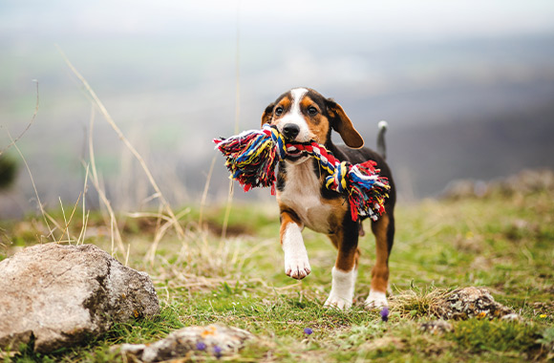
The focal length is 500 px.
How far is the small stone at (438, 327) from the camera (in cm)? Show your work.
Opposite edges: (419, 328), (452, 325)
Real size ≈ 20.1 cm
Apparent size = √((452 − 419)² + (328 − 325)²) = 33 px
Distance from the camera = focal length × real size ÷ apparent size = 500 × 20.1 ÷ 33 = 304.5 cm
